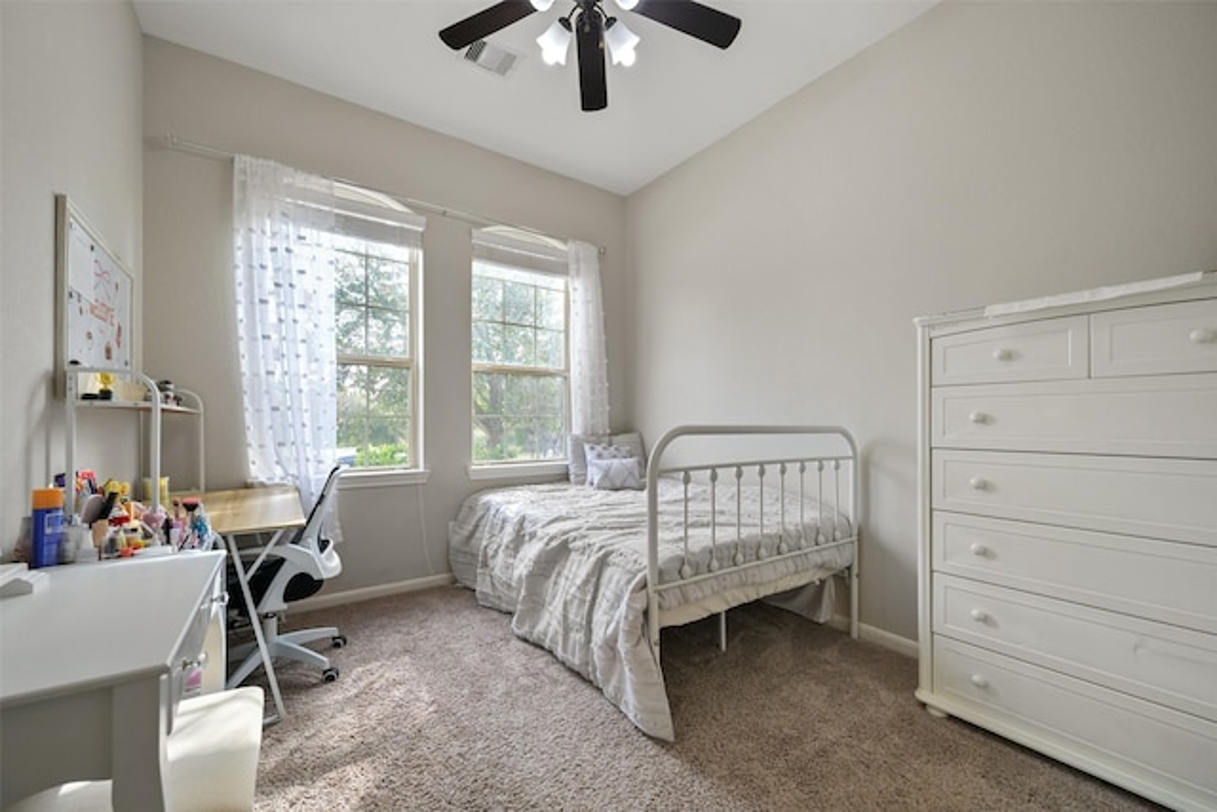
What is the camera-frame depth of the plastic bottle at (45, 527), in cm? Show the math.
Edges: (49, 487), (46, 567)
Actual span across the view: about 18.0 cm
Span in the image = sqrt((49 - 46)^2 + (567 - 487)^2) = 80 px
Focal length: about 490 px
Depth = focal length * actual span / span in the image = 490 * 18.0 / 80 = 110.2 cm
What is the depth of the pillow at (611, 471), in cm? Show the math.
Edges: (587, 474), (642, 473)
Actual span across the view: about 36.3 cm
Span in the image = sqrt((642 - 587)^2 + (474 - 473)^2) = 55 px
Depth = focal length * actual span / span in the image = 490 * 36.3 / 55 = 323.4 cm
